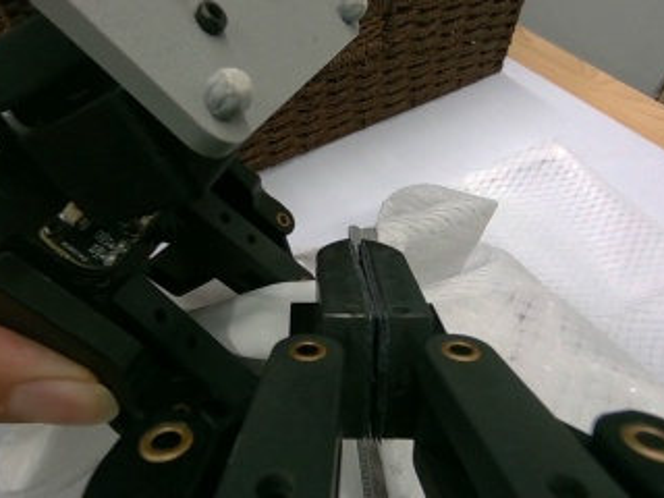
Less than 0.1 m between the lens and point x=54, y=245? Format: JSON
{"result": true}
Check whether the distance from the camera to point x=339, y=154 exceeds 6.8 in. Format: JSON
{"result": true}
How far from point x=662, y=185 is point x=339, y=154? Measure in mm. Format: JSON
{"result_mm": 233}
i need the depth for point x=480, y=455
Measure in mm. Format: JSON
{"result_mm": 64}
